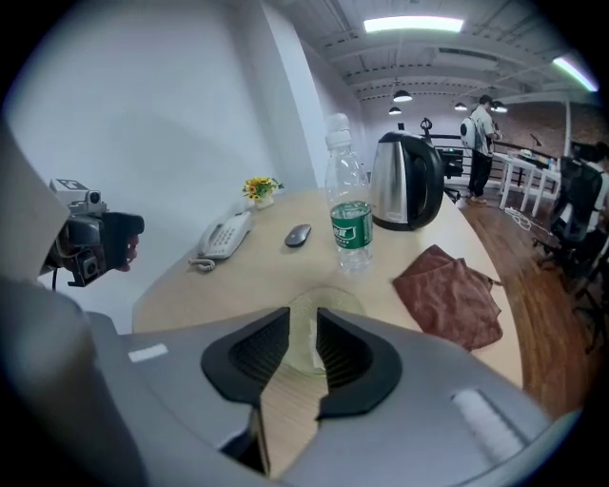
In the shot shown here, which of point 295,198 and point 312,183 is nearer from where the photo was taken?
point 295,198

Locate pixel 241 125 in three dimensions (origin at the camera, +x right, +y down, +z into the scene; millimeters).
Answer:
(-419, -748, 736)

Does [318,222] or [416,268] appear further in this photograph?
[318,222]

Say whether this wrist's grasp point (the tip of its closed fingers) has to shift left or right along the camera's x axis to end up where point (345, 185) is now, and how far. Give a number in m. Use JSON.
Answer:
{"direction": "right", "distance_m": 0.058}

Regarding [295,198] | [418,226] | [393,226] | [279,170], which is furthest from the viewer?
[279,170]

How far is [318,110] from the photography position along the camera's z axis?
1066 millimetres

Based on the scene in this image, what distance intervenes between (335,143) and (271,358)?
0.216 meters

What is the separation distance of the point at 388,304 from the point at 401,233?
19.3 centimetres

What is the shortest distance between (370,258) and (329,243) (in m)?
0.120

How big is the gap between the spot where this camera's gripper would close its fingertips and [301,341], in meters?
0.120

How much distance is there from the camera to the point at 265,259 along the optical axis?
369 mm

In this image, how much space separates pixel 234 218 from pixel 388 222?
20.90 inches

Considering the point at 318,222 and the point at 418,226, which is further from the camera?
the point at 318,222

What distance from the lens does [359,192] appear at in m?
0.176

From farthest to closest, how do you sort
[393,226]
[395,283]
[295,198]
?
[295,198]
[393,226]
[395,283]

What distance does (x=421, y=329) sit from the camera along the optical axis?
0.467ft

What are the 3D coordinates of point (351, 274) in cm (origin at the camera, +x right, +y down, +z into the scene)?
(8.6, 6.4, 25.7)

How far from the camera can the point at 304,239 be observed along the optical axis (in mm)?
371

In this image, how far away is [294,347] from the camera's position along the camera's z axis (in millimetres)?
176

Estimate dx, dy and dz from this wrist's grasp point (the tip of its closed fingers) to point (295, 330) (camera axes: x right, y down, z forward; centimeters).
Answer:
(-0.9, 8.5, 9.1)

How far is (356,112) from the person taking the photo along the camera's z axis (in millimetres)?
3668

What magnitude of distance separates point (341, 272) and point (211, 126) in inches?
37.92

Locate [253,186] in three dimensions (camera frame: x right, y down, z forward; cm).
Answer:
(-26.5, -27.1, 68.1)

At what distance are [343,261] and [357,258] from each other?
0.094 ft

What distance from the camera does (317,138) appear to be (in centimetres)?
108.5

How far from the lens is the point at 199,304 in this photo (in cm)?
28.5

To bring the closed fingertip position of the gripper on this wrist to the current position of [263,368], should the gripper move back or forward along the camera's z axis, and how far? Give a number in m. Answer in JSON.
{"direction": "back", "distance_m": 0.041}
